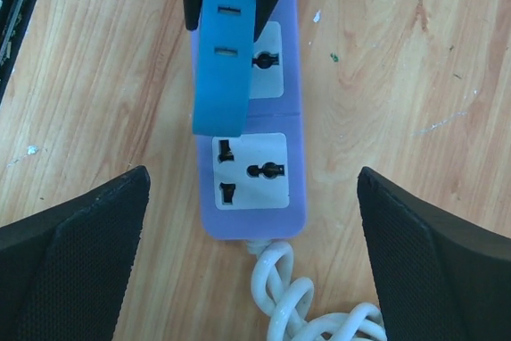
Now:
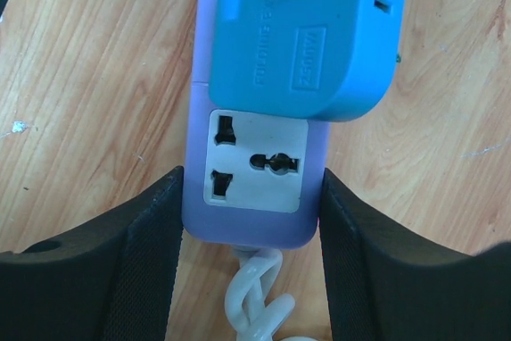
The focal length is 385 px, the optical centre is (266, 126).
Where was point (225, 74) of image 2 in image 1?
moved
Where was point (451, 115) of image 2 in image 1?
[394, 100]
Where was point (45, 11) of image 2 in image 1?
[44, 59]
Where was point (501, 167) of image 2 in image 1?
[452, 140]
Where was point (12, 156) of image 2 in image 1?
[29, 174]
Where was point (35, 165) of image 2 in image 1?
[47, 179]
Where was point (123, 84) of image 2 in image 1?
[109, 107]
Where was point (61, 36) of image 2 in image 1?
[58, 76]
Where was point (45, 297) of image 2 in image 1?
on the gripper
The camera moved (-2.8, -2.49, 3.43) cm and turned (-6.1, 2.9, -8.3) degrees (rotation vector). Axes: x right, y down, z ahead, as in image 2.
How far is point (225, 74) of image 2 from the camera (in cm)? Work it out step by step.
Match in image 1: it moved, so can't triangulate
Depth by eye ≈ 10.7 cm
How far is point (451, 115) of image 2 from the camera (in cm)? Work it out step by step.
Match in image 1: (394, 100)
Lens distortion: small
With the camera's turn undone = (394, 100) rotated by (6.1, -2.9, 8.3) degrees = (379, 77)
Parallax in x = 379 − 451 = -72 px
Pixels from centre = 379 − 266 = 113 px
Depth = (focal length × move right − pixels from centre × move ahead) ÷ parallax = (385 × (-2.8) − 113 × 3.43) ÷ (-72) = (-1078 − 387.59) ÷ (-72) = -1465.59 ÷ (-72) = 20.4 cm
